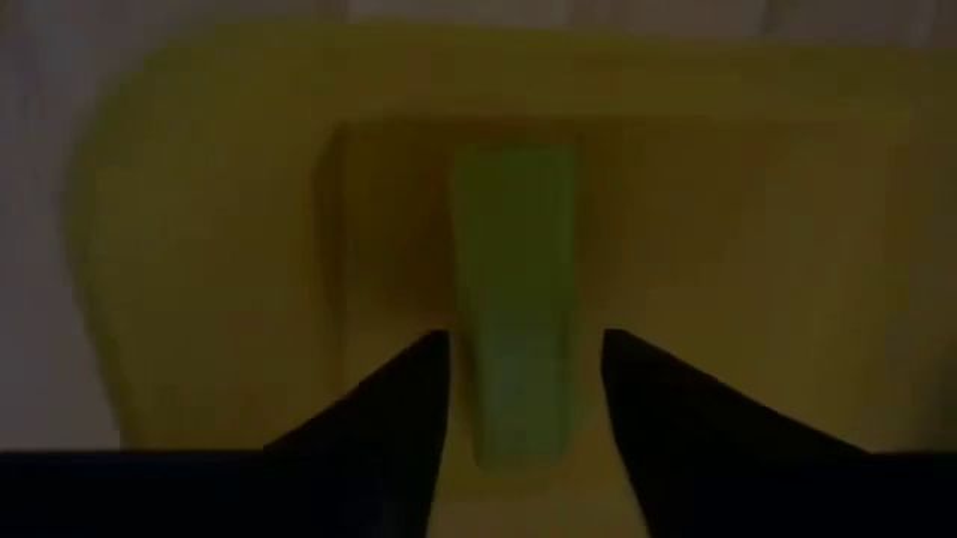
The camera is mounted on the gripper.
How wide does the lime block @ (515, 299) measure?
about 0.027 metres

